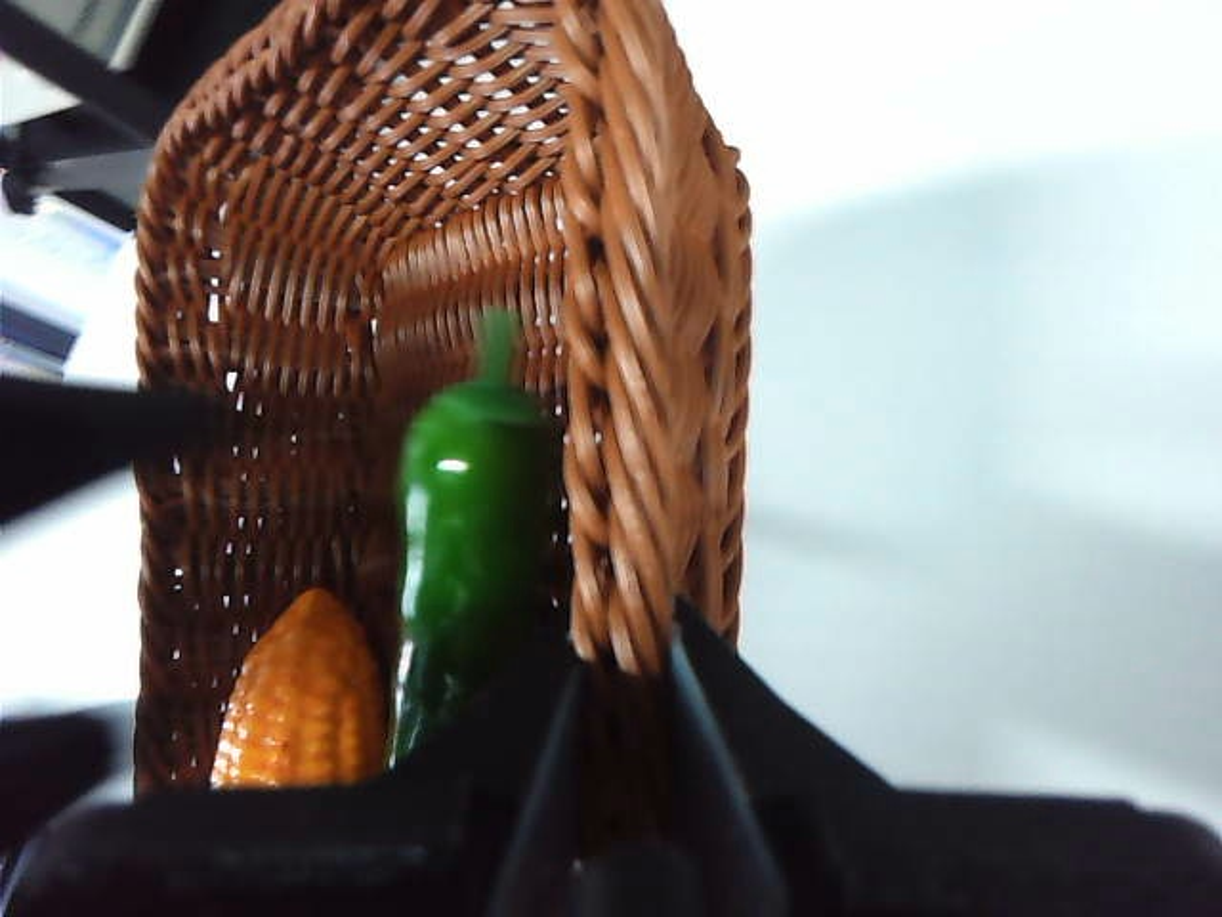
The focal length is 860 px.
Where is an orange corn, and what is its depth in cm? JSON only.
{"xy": [302, 725], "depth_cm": 20.0}
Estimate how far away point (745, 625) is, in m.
0.322
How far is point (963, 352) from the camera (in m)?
0.308
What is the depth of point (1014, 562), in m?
0.277
